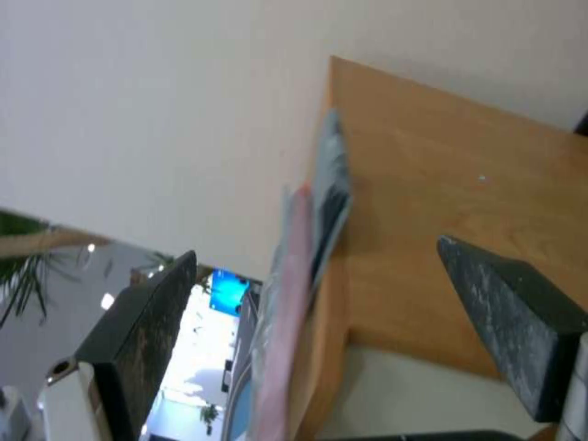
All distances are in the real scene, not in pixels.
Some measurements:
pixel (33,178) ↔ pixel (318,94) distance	0.572m
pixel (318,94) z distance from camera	0.454m
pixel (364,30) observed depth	0.407m
